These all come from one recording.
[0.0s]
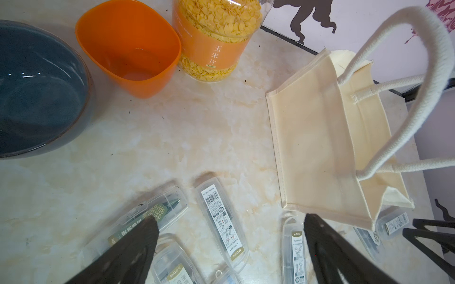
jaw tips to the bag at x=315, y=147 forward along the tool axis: 6 inches
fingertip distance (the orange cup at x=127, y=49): 12 inches
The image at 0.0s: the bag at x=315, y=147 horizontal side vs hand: right
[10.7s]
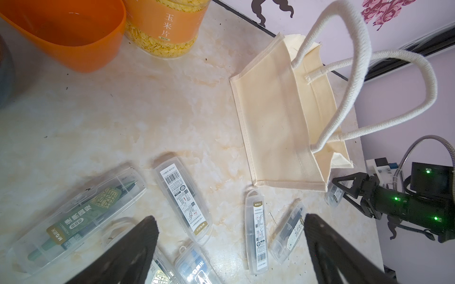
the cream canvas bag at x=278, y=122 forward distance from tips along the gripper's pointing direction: 7 inches
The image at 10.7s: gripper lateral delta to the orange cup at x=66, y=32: left by 9 inches
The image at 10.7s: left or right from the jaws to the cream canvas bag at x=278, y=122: right
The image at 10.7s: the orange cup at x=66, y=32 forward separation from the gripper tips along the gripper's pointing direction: 8 inches
